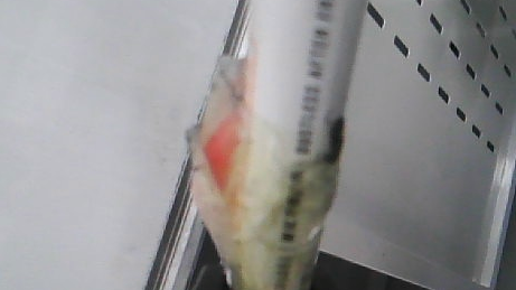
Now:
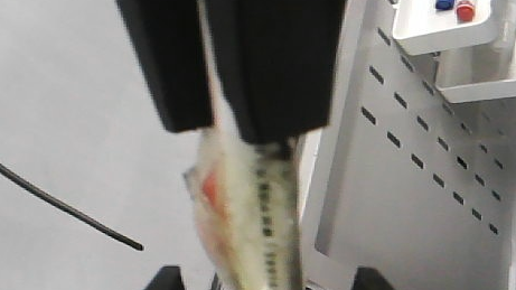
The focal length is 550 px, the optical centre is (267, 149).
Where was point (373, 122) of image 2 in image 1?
[380, 24]
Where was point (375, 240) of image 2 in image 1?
[366, 173]
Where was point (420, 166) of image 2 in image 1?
[426, 78]
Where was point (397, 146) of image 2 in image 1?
[404, 54]
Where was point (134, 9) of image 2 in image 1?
moved
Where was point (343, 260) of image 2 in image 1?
hidden
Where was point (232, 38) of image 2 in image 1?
moved
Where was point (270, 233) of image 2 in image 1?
moved
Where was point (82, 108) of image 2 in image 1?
out of view
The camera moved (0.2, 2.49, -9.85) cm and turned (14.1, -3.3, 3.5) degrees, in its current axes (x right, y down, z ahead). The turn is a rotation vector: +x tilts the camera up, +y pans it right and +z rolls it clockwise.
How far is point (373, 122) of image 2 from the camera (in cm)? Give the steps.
In image 1: (380, 24)
Lens distortion: small
With the camera's turn undone = (380, 24) rotated by (-14.1, 3.3, -3.5) degrees = (406, 153)
Parallax in x = 406 - 373 = 33 px
Pixels from centre = 406 - 267 = 139 px
Depth = (focal length · move right - pixels from centre · move ahead) / parallax = (550 · 0.2 - 139 · (-9.85)) / 33 = (110 - (-1369.15)) / 33 = 1479.15 / 33 = 44.8 cm
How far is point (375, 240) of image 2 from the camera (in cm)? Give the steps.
In image 1: (366, 173)
Lens distortion: small
With the camera's turn undone = (366, 173) rotated by (-14.1, 3.3, -3.5) degrees = (410, 307)
Parallax in y = 307 - 240 = 67 px
Pixels from centre = 307 - 149 = 158 px
Depth = (focal length · move down - pixels from centre · move ahead) / parallax = (550 · 2.49 - 158 · (-9.85)) / 67 = (1369.5 - (-1556.3)) / 67 = 2925.8 / 67 = 43.7 cm
